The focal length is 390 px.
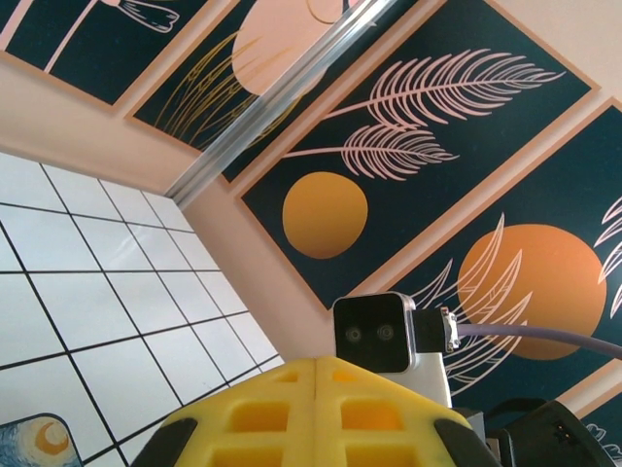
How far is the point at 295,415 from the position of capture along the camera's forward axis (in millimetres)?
66

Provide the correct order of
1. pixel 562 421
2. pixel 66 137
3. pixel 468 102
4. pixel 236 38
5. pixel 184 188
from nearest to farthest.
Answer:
1. pixel 562 421
2. pixel 66 137
3. pixel 236 38
4. pixel 468 102
5. pixel 184 188

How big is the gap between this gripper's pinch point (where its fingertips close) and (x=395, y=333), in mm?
93

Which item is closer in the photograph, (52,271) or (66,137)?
(52,271)

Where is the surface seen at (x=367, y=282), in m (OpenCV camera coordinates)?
(0.113, 0.090, 0.740)

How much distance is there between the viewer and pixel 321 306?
0.762m

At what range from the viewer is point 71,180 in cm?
57.5

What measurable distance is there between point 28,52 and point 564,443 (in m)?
0.635

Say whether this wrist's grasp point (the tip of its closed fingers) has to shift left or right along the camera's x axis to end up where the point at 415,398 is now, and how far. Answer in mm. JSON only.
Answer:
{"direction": "right", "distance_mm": 18}

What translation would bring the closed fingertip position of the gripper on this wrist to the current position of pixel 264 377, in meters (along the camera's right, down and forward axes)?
(-0.011, -0.005, -0.014)

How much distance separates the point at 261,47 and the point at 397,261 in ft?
1.535

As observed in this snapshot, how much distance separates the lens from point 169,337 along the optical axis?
50.5 cm

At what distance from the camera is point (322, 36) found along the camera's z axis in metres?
0.780

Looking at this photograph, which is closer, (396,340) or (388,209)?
(396,340)

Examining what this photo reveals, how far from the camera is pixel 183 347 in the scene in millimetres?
513

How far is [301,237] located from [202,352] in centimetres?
32.5

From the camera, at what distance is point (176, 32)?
0.567 m

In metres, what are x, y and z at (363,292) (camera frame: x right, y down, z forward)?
(0.105, 0.109, 0.740)

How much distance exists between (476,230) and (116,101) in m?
0.641

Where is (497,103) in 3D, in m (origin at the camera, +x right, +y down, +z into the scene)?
(0.344, -0.241, 0.698)

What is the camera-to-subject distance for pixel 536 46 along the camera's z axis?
687 millimetres

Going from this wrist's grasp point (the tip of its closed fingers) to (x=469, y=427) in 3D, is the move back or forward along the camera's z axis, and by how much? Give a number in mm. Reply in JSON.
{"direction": "back", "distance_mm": 32}

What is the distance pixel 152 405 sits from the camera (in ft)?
1.334

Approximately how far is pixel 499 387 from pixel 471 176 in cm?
37.4

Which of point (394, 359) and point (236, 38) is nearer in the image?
point (394, 359)

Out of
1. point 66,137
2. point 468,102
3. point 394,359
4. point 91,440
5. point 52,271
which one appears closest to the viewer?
point 394,359
